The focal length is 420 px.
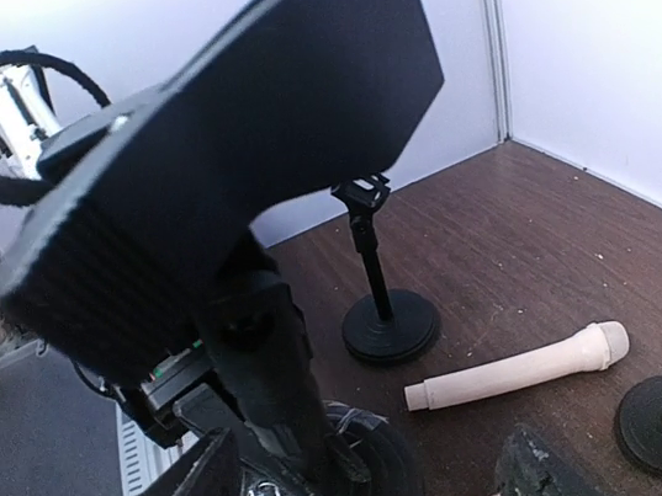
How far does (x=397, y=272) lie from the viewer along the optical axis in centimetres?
56.7

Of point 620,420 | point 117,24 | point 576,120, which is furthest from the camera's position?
point 576,120

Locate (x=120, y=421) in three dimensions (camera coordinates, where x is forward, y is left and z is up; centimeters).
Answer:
(45.9, 27.1, -22.3)

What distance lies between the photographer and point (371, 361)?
45.0 centimetres

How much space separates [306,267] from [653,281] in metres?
0.490

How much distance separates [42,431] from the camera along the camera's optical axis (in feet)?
1.511

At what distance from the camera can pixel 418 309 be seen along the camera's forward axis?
0.480m

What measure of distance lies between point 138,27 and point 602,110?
2.480 ft

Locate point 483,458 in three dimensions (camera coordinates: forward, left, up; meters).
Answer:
(0.330, -0.135, -0.194)

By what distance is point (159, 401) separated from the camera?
159mm

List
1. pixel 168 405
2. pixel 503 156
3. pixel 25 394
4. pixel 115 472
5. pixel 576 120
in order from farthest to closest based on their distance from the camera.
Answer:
1. pixel 503 156
2. pixel 576 120
3. pixel 25 394
4. pixel 115 472
5. pixel 168 405

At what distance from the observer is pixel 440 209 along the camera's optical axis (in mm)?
657

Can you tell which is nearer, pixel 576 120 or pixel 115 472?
pixel 115 472

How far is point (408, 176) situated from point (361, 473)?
70.7cm

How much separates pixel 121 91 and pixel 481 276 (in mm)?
575

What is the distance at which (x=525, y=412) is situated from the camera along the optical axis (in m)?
0.353

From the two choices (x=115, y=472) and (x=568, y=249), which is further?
(x=568, y=249)

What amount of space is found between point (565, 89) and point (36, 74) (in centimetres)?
80.2

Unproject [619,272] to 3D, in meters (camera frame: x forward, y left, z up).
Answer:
(0.446, -0.367, -0.036)

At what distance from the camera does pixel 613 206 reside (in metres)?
0.548

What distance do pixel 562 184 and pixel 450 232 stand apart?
0.231 m

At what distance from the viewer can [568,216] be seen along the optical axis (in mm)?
560

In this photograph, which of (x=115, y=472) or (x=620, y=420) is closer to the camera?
(x=620, y=420)
